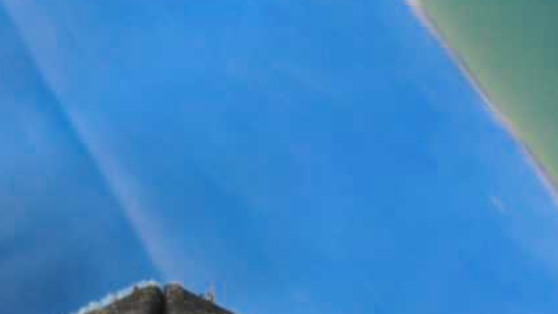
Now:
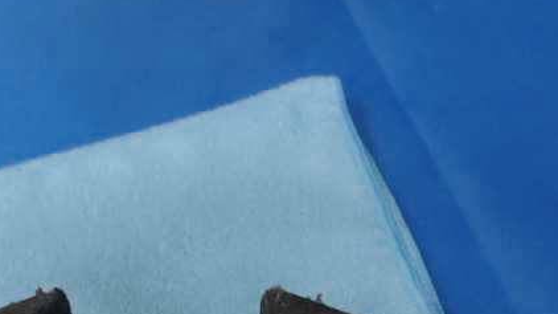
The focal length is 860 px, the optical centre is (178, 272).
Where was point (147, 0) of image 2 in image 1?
out of view
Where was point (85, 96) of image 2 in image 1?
out of view
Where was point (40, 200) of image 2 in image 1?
out of view
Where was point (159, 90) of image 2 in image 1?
out of view
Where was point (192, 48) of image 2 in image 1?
out of view
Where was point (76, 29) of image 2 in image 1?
out of view
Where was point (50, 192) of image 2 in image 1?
out of view
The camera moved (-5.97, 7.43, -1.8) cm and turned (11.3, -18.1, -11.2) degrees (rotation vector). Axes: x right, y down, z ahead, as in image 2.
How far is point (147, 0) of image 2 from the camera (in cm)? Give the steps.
Same point in image 1: out of view, so can't triangulate
Depth by eye: about 43.4 cm
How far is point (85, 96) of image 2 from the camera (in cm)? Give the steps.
Same point in image 1: out of view, so can't triangulate
Depth by eye: about 40.2 cm
